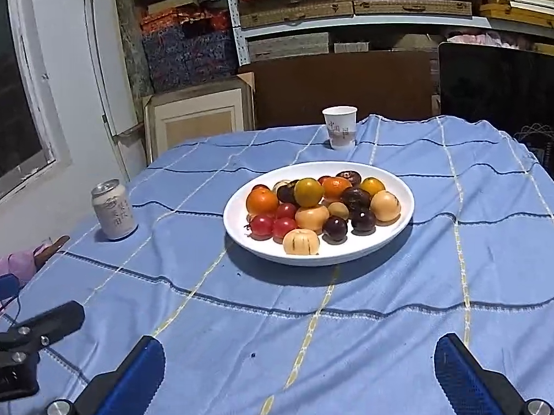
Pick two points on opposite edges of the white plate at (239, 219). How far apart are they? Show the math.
Actual size ≈ 25.4 cm
Opposite edges: (224, 220), (414, 207)
Size in the image = √((414 - 224)² + (220 - 207)²) = 190 px
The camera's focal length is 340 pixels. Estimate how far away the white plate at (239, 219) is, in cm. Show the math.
Depth = focal length · actual size / size in the image = 340 · 25.4 / 190 = 45.5 cm
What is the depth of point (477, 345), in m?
0.267
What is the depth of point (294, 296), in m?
0.364
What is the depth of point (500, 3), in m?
1.007
